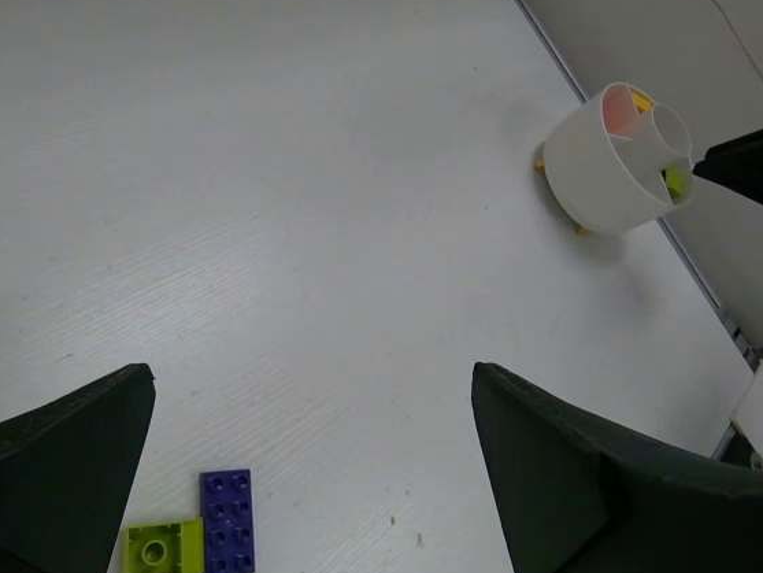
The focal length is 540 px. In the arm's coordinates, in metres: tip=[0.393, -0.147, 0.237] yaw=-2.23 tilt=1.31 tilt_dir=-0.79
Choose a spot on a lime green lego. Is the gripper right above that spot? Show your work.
Lime green lego: at (163, 551)
Where the gripper would land: (165, 465)
Gap right in the image: about 0.002 m
Gap up in the image: about -0.049 m
Image right, in the arm's axes = (cos(yaw), sin(yaw)) = (cos(-2.23), sin(-2.23)) = (-0.612, -0.790)
Image up, in the arm's axes = (-sin(yaw), cos(yaw)) = (0.790, -0.612)
Move = gap right * image right + gap up * image up = 0.002 * (-0.612, -0.790) + (-0.049) * (0.790, -0.612) = (-0.040, 0.028) m
New position = tip + move = (0.393, -0.147) + (-0.040, 0.028) = (0.353, -0.119) m
Distance to move = sqrt((-0.040)^2 + 0.028^2) = 0.049 m
Lined up (within 0.02 m)? 0.049 >= 0.02, so no
